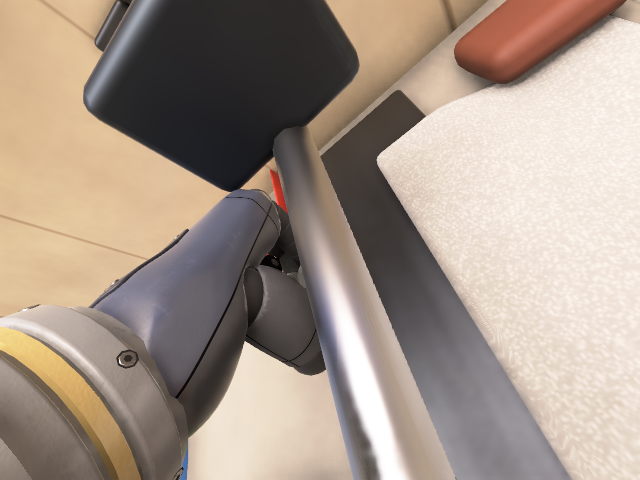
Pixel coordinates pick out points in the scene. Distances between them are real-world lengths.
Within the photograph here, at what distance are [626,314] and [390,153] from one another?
0.17m

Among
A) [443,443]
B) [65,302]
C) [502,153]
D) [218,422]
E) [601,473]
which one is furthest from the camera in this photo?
[65,302]

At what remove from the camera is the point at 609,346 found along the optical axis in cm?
11.8

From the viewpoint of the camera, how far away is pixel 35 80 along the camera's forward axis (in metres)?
0.23

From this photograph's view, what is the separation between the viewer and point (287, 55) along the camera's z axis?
100 mm

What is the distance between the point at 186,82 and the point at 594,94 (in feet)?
0.80

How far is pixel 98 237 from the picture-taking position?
0.38 m

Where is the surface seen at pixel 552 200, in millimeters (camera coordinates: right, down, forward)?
(129, -22, 152)

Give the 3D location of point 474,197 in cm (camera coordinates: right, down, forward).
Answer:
(10.0, -2.8, 17.7)

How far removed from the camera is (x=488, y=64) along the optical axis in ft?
0.68

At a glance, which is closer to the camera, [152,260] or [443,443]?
[152,260]

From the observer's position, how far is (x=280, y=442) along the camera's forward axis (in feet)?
0.77

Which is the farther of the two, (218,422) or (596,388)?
(218,422)

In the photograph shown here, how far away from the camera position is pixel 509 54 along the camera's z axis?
0.20 metres

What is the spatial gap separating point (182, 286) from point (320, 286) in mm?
38

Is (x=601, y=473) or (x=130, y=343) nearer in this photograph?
(x=130, y=343)

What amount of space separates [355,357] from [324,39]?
0.11m

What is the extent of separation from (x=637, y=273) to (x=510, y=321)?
5.4 cm

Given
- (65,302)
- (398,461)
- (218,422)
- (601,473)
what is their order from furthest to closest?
(65,302), (218,422), (601,473), (398,461)

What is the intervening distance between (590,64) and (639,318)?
17.4 cm

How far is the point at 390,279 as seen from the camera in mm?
213

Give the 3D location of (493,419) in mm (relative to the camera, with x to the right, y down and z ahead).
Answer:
(92, 96, 146)

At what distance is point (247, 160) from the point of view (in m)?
0.13
